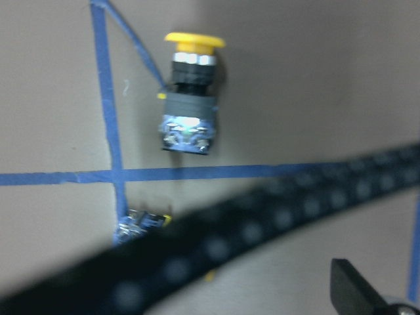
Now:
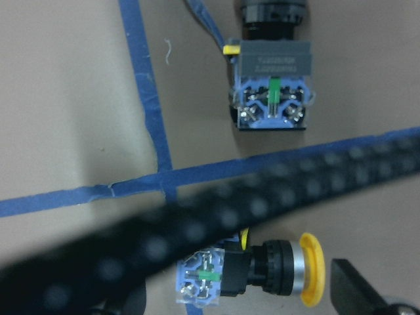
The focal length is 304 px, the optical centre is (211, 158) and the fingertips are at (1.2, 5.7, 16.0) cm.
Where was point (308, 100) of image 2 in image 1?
[211, 135]
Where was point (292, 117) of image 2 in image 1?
[199, 145]
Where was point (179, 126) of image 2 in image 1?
[129, 139]
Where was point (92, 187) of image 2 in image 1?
[64, 173]
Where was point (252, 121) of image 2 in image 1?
[172, 145]
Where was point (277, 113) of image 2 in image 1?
[189, 141]
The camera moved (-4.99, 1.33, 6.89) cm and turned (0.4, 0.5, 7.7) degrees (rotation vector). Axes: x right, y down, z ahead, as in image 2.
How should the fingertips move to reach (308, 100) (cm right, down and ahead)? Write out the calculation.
Same point in image 1: (211, 135)
Lens distortion: small
With the camera's turn undone = (211, 135) rotated by (-0.4, -0.5, -7.7) degrees = (205, 138)
Disparity in x = 205 − 308 = -103 px
Pixels from centre = 205 − 211 = -6 px
Depth = (focal length × move right − pixels from centre × move ahead) / disparity = (304 × (-4.99) − (-6) × 6.89) / (-103) = (-1516.96 − (-41.34)) / (-103) = -1475.62 / (-103) = 14.3 cm
Right of the camera = (x − centre x) × depth / focal length = (308 − 211) × 14.3 / 304 = 4.6 cm
Down from the camera = (y − centre y) × depth / focal length = (100 − 158) × 14.3 / 304 = -2.7 cm
Offset = (right, down, depth) − fingertips = (4.6, -2.7, 14.3) − (1.2, 5.7, 16.0) = (3.4, -8.4, -1.7) cm
Between the fingers? no
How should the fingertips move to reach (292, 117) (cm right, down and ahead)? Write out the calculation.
Same point in image 1: (199, 145)
Lens distortion: small
With the camera's turn undone = (199, 145) rotated by (-0.4, -0.5, -7.7) degrees = (195, 149)
Disparity in x = 195 − 292 = -97 px
Pixels from centre = 195 − 211 = -16 px
Depth = (focal length × move right − pixels from centre × move ahead) / disparity = (304 × (-4.99) − (-16) × 6.89) / (-97) = (-1516.96 − (-110.24)) / (-97) = -1406.72 / (-97) = 14.5 cm
Right of the camera = (x − centre x) × depth / focal length = (292 − 211) × 14.5 / 304 = 3.9 cm
Down from the camera = (y − centre y) × depth / focal length = (117 − 158) × 14.5 / 304 = -2.0 cm
Offset = (right, down, depth) − fingertips = (3.9, -2.0, 14.5) − (1.2, 5.7, 16.0) = (2.7, -7.7, -1.5) cm
Between the fingers? no
